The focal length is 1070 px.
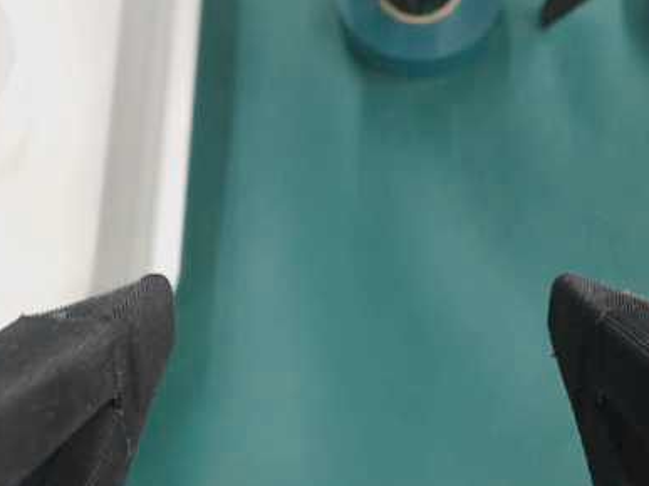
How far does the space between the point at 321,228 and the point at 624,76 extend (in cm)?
14.6

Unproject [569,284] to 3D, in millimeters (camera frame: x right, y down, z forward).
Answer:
(35, 6, 154)

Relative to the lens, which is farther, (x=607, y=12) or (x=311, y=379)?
(x=607, y=12)

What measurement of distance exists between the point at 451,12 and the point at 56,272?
0.645 ft

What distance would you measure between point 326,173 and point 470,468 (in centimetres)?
13.4

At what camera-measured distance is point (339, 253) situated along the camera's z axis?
0.435m

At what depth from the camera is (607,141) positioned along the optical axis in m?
0.446

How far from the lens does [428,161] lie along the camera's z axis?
44.6 centimetres

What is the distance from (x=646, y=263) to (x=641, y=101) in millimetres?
72

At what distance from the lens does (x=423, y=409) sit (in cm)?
41.5

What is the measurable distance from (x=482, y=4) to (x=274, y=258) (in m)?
0.140

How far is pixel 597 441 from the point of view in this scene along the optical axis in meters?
0.141

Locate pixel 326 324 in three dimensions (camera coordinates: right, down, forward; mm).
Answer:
(1, 33, 426)

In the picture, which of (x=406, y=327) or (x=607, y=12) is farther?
(x=607, y=12)

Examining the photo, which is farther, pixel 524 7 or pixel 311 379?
pixel 524 7

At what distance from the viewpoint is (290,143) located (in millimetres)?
450

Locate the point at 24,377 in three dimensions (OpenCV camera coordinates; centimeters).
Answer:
(-3.2, 1.5, 11.6)

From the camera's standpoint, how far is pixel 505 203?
1.442ft

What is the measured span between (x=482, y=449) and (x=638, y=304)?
278mm

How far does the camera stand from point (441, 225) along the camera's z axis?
0.438 metres

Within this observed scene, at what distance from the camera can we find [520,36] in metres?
0.462
